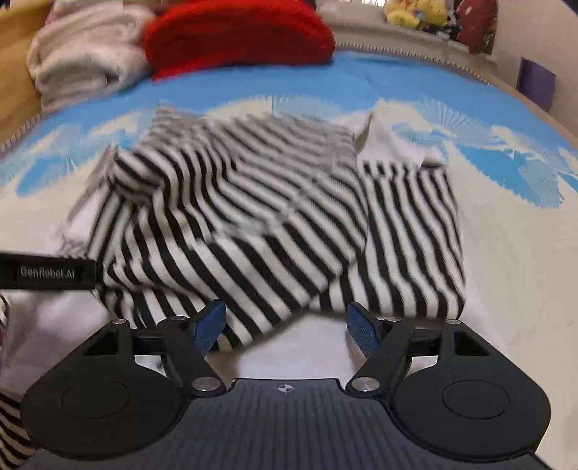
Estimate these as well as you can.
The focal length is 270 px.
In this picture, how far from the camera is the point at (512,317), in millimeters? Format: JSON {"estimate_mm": 187}
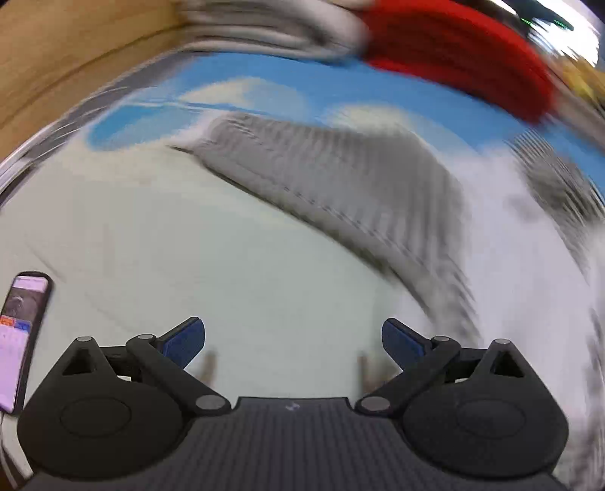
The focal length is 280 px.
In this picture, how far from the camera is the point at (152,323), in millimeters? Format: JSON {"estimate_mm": 194}
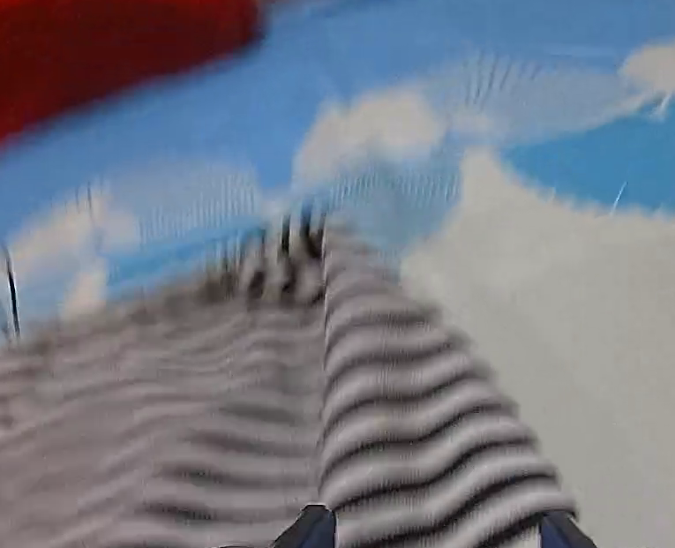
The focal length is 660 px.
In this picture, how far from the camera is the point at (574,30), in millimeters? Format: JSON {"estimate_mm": 645}
